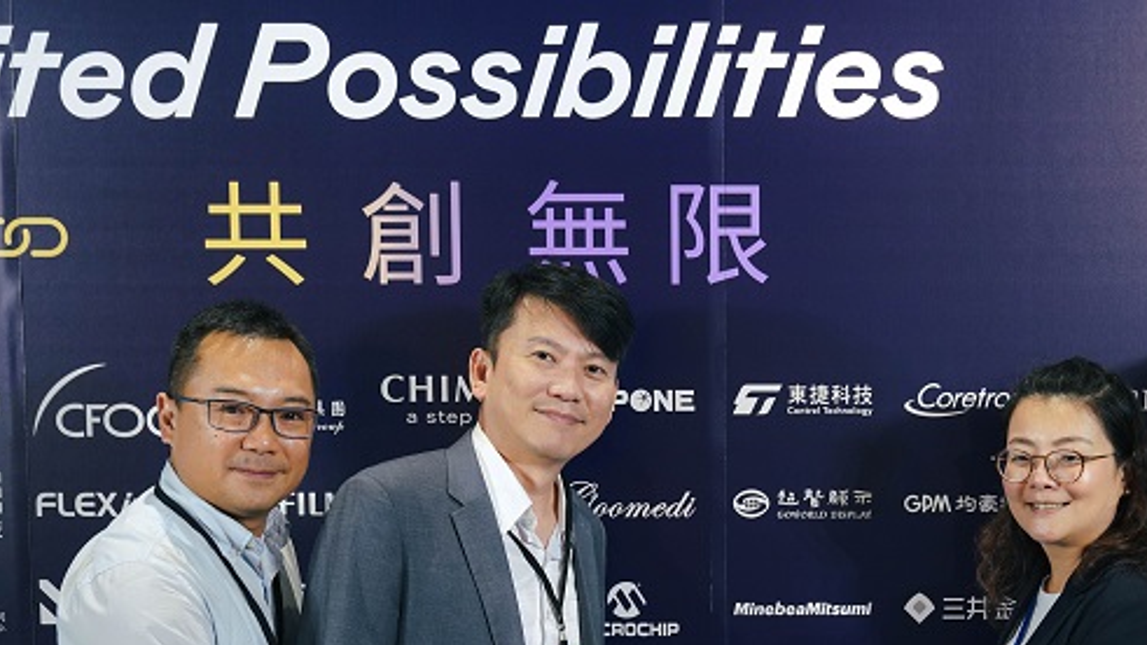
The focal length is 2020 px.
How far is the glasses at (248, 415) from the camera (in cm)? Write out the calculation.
Edge pixels: (176, 401), (318, 414)
True size: about 15.9 cm
Size in the image = sqrt((318 - 176)^2 + (414 - 401)^2) = 143 px
Depth = focal length * true size / size in the image = 2020 * 15.9 / 143 = 224.6 cm
